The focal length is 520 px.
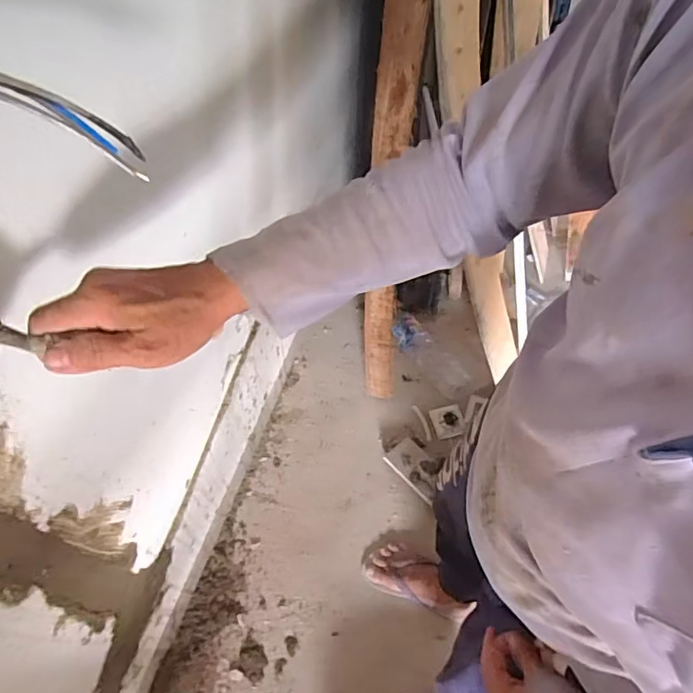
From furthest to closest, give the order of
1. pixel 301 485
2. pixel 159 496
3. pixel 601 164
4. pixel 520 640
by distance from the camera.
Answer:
pixel 301 485
pixel 159 496
pixel 520 640
pixel 601 164

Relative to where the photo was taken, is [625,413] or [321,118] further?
[321,118]

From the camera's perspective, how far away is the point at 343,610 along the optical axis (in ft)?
3.83

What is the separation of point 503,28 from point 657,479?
39.43 inches

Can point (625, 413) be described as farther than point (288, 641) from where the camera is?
No

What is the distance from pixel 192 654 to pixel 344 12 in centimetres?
137.1

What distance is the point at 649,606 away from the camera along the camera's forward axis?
0.874 feet

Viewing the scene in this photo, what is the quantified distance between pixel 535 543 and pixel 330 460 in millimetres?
1015

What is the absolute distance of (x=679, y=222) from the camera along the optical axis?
20.6 cm

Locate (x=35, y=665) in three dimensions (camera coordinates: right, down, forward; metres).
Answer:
(-0.355, 0.365, 0.600)

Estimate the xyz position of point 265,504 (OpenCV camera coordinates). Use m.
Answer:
(-0.194, 0.379, 1.260)

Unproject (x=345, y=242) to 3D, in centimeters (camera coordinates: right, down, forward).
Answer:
(-0.1, -7.6, 38.4)

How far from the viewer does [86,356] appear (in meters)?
0.33

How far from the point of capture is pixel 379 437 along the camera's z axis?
1.36 metres

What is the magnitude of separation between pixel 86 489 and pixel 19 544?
0.10 metres

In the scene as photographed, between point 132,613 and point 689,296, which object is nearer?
point 689,296

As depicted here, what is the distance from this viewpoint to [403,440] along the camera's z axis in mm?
1343

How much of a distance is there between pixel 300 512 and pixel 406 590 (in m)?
0.30

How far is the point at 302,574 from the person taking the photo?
1.20 m

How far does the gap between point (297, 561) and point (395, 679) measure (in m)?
0.32

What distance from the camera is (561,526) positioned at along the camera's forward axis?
1.025 feet

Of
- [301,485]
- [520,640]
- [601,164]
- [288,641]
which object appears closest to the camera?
[601,164]

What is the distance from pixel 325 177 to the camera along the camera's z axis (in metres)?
1.26
